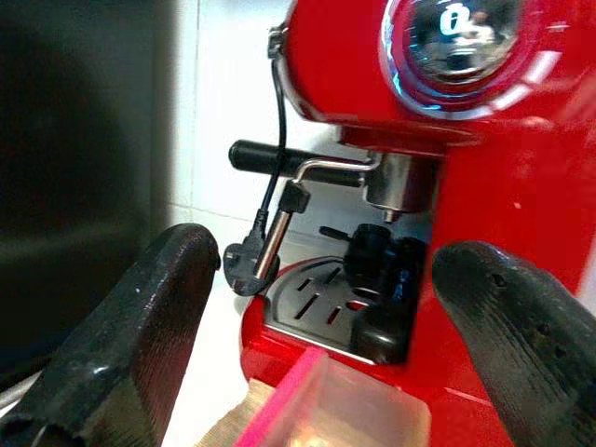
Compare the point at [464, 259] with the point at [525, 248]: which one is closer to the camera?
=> The point at [464, 259]
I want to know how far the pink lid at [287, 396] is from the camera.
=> Approximately 16.7 centimetres
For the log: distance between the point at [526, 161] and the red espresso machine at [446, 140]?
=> Approximately 3.7 centimetres
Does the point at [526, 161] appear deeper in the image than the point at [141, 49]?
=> No
